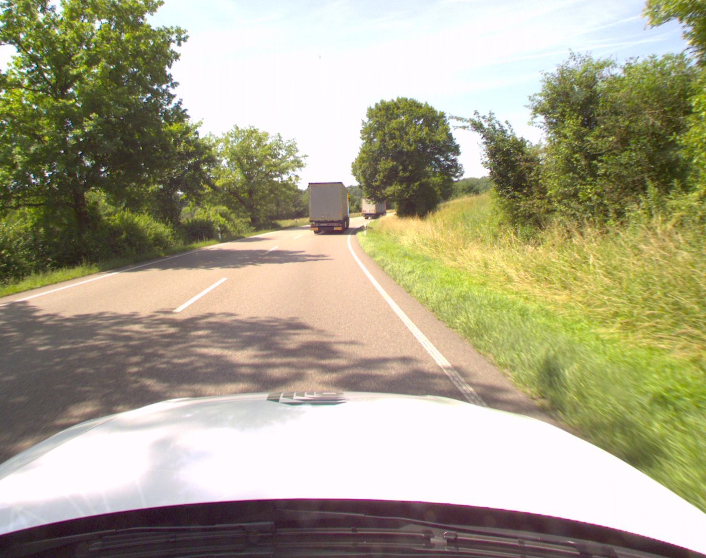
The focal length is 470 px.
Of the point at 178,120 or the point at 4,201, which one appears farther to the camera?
the point at 178,120

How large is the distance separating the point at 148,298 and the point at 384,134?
38.5 metres

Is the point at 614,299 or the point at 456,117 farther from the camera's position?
the point at 456,117

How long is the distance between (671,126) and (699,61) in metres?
2.59

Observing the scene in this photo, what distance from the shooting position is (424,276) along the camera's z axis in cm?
1058

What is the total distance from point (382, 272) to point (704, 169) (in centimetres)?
700

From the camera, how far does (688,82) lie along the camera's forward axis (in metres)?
9.68

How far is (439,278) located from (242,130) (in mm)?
44524

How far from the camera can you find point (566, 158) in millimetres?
11966

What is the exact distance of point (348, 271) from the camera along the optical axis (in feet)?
43.0

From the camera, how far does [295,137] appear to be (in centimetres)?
4910

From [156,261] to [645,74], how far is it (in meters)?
15.2

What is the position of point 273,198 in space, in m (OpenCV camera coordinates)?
(-9.97, -9.80, 56.12)

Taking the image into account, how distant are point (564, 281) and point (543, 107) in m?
6.87

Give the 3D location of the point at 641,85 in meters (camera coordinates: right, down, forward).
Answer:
(6.01, -4.06, 10.19)

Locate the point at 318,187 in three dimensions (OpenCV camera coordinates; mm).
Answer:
(-2682, -6768, 34209)

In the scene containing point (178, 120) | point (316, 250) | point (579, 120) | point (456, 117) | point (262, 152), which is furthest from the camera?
point (262, 152)

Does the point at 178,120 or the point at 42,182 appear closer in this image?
the point at 42,182

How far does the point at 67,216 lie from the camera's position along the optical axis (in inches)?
635

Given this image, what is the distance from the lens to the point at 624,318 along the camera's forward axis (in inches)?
259

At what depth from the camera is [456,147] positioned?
4421 centimetres

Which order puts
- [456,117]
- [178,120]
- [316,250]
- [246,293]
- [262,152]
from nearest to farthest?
[246,293] → [456,117] → [178,120] → [316,250] → [262,152]

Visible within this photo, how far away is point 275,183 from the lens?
178ft
